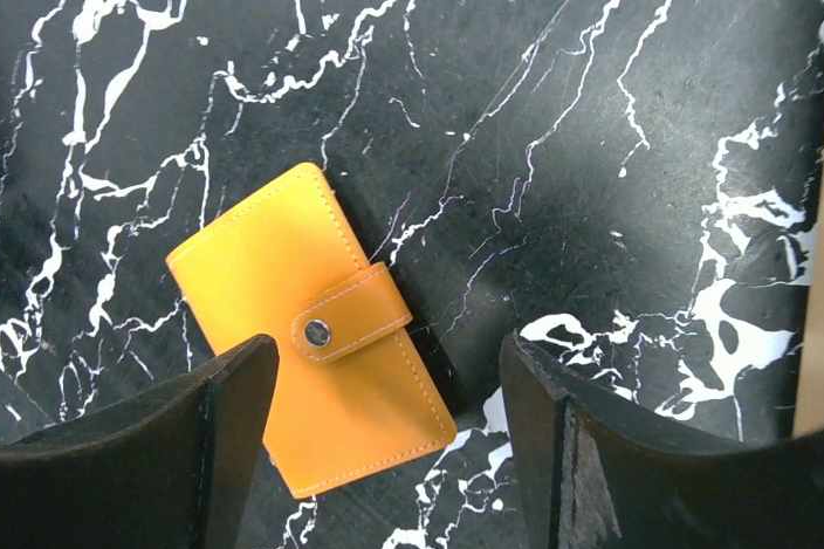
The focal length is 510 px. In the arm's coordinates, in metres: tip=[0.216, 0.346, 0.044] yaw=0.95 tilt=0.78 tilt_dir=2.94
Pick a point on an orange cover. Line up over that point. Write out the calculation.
Orange cover: pixel (277, 278)
Where the gripper would land: (404, 333)
Offset right in the image ≈ -0.045 m
Offset up in the image ≈ 0.016 m
Image right, in the arm's axes = (cos(yaw), sin(yaw)) = (cos(0.95), sin(0.95)) = (0.582, 0.813)
Image up, in the arm's axes = (-sin(yaw), cos(yaw)) = (-0.813, 0.582)
Move = offset right × image right + offset up × image up = -0.045 × (0.582, 0.813) + 0.016 × (-0.813, 0.582) = (-0.039, -0.027) m
New position = tip + move = (0.216, 0.346) + (-0.039, -0.027) = (0.177, 0.319) m
Distance to move = √((-0.039)² + (-0.027)²) = 0.047 m
Lined up before the move (within 0.02 m)? 0.047 ≥ 0.02, so no
